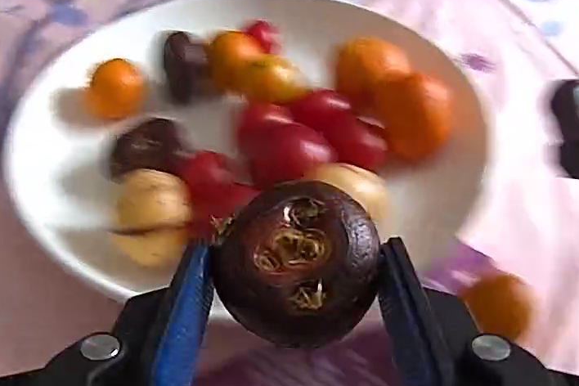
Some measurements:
Does the dark purple fruit located at x=293, y=267 have to move farther from or closer to the camera to get to the white plate located at x=61, y=194? Answer: Farther.
With the small red tomato located at x=284, y=153 as the fixed target, is the dark purple fruit located at x=293, y=267 moved down or up in the image? Answer: Up.
Looking at this image, is the dark purple fruit located at x=293, y=267 narrow enough for a gripper whose fingers open to 0.016 metres? (yes/no) Answer: No.
Horizontally in the photo, is the path from the dark purple fruit located at x=293, y=267 to the orange fruit located at x=116, y=90 to the right or to the left? Answer: Left.
To put the dark purple fruit located at x=293, y=267 where the white plate located at x=61, y=194 is, should it go right or left in the photo? Answer: Left.
Camera-relative depth: does the orange fruit located at x=116, y=90 move closer or farther to get to the dark purple fruit located at x=293, y=267? Answer: Closer.
